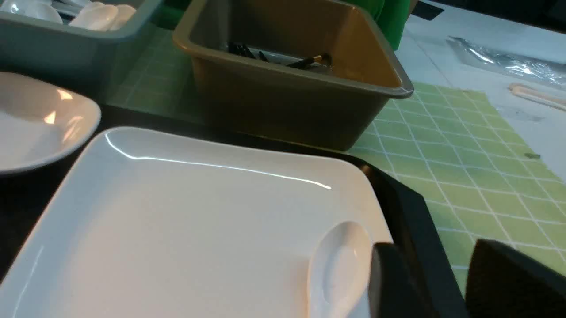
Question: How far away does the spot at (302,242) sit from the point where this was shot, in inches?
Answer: About 12.0 in.

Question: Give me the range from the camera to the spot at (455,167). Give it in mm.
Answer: Maybe 458 mm.

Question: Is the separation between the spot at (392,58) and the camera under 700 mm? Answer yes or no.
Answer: Yes

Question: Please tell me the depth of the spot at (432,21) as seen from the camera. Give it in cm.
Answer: Estimated at 105.4 cm.

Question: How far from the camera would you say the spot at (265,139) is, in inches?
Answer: Roughly 15.6 in from the viewpoint.

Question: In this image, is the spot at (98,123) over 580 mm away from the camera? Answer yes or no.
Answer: No

